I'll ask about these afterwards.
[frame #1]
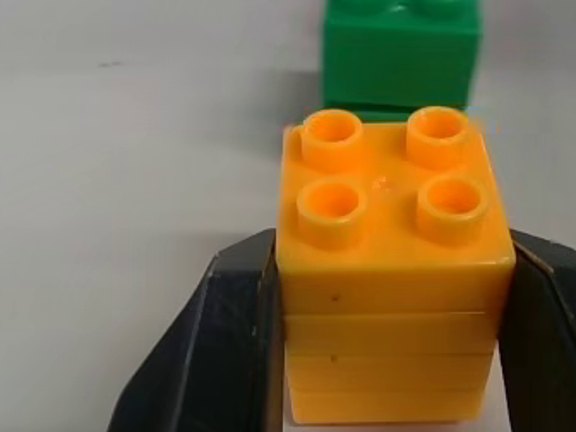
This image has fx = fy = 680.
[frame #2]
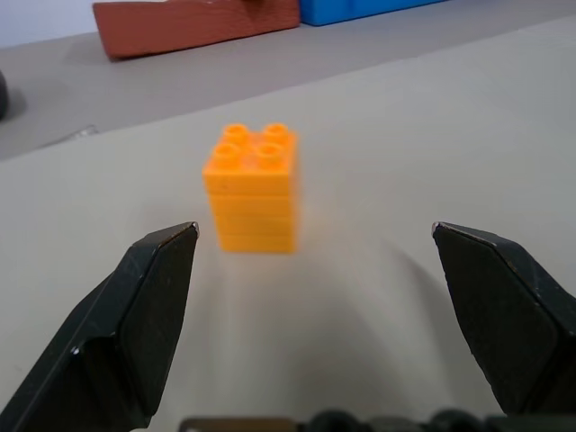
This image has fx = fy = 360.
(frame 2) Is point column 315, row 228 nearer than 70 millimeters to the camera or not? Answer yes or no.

No.

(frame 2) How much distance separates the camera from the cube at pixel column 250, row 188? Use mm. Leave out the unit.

119

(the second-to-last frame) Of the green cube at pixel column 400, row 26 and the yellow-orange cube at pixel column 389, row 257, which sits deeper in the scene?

green cube

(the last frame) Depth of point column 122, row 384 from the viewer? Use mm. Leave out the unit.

63

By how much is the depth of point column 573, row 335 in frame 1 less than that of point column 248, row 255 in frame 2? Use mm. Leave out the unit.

68

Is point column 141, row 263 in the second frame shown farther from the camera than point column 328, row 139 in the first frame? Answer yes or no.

No.

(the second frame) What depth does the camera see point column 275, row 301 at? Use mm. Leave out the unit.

120

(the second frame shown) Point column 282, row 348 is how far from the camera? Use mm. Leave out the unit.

106

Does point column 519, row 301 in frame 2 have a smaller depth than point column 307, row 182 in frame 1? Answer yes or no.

Yes.

